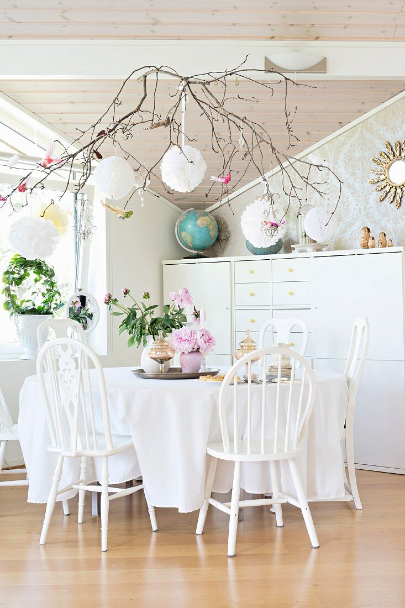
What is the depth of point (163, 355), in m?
3.525
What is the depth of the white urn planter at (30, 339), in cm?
478.5
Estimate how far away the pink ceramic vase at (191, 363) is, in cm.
351.2
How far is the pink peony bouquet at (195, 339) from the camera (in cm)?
346.1
